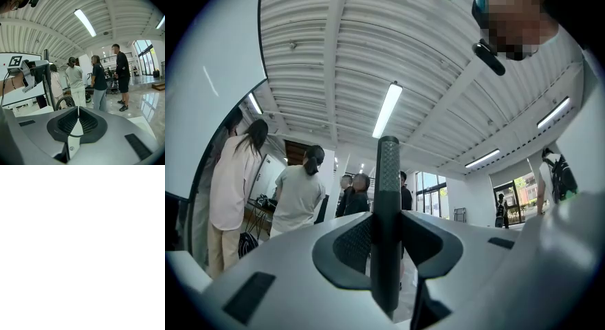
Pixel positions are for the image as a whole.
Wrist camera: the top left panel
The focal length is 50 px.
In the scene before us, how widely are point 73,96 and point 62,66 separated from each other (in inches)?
151.41

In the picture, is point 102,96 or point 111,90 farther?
point 111,90

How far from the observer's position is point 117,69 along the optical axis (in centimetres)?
95.2

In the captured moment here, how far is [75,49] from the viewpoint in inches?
97.55

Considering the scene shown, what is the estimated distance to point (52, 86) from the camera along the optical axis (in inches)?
42.40

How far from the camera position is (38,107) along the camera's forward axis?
187.0cm

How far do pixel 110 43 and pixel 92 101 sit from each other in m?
2.98

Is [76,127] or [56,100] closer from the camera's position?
[76,127]

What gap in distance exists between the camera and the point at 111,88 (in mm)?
2093

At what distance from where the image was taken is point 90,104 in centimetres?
176.9

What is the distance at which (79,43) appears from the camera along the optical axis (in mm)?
2099

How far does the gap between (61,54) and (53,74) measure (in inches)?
82.17

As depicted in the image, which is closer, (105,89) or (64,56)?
(105,89)

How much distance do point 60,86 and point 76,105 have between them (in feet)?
2.07

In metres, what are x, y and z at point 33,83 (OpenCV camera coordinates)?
(-0.186, 0.003, 0.136)

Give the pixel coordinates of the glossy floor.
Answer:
(154,103)

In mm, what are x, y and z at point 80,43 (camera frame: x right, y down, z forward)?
(-72, -1948, 2022)

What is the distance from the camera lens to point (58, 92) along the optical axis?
1.11 metres
